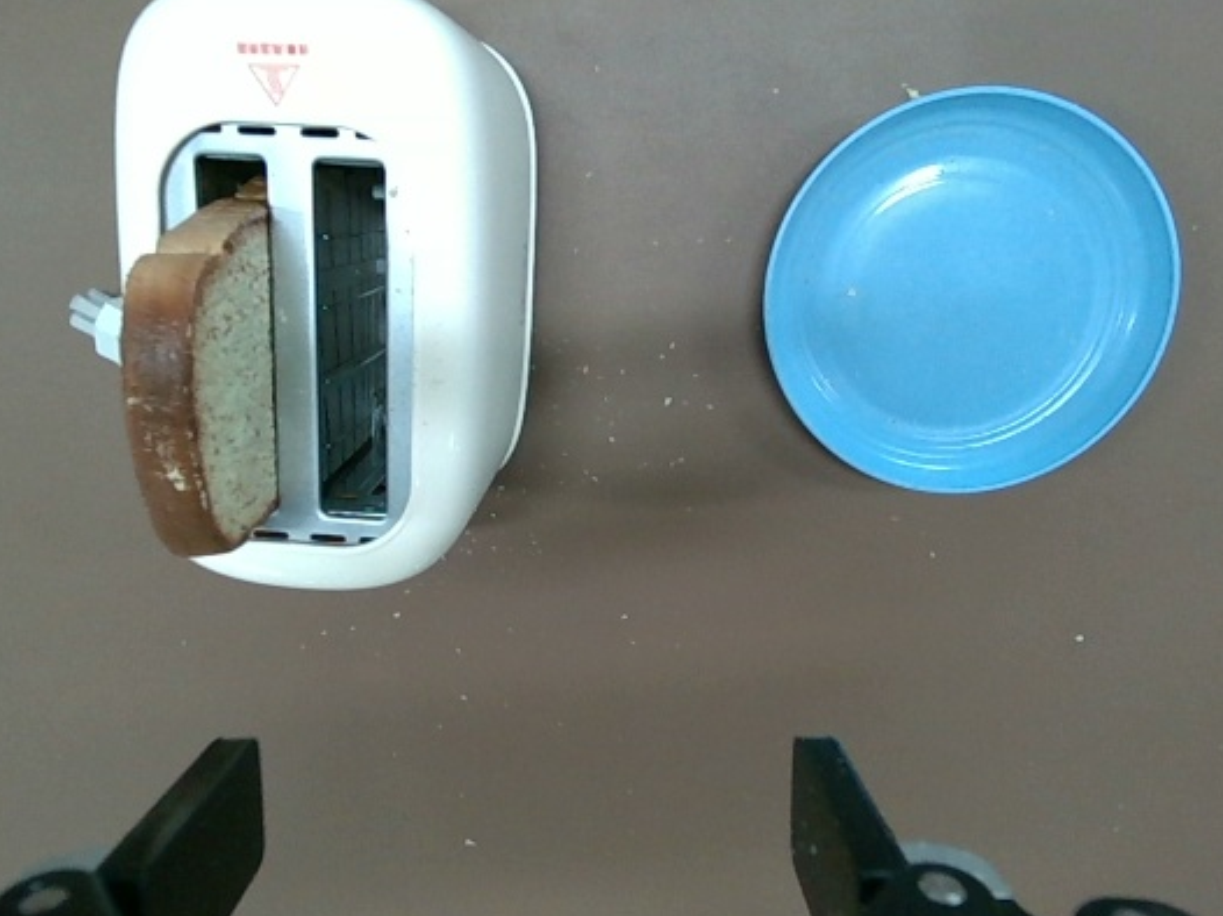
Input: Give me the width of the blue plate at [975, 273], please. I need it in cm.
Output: Approx. 19.7 cm
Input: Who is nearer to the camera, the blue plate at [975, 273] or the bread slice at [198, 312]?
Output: The bread slice
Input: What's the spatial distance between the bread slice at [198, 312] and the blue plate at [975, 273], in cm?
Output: Approx. 36.7 cm
